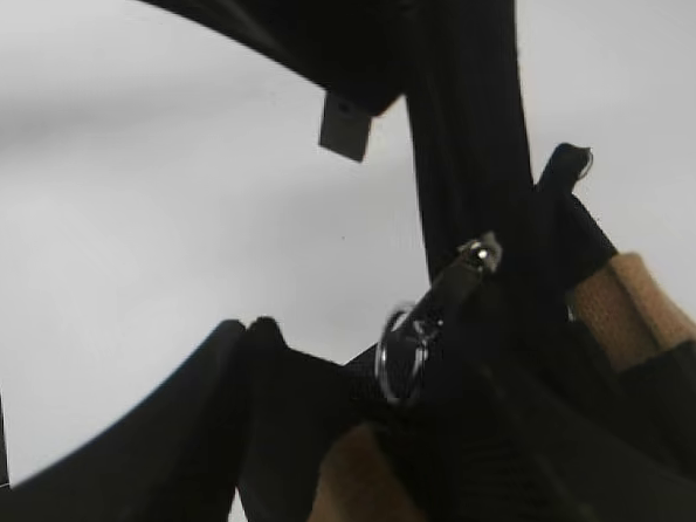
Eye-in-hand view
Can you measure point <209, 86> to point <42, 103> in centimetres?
11.6 centimeters
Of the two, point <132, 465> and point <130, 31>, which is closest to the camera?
point <132, 465>
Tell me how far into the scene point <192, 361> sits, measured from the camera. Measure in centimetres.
9.7 centimeters
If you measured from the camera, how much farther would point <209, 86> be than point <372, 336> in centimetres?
8.6 centimeters
